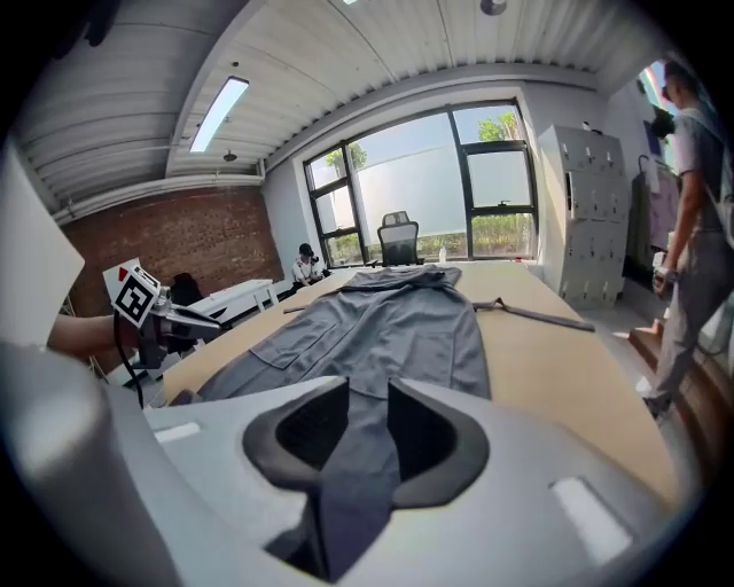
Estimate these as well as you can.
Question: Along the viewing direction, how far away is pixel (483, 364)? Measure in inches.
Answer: Roughly 8.7 inches.

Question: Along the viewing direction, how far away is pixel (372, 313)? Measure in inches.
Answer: Roughly 16.4 inches.

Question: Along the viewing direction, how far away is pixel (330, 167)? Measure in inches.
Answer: Roughly 102.1 inches.

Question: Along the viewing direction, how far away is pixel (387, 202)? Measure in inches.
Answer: Roughly 97.1 inches.

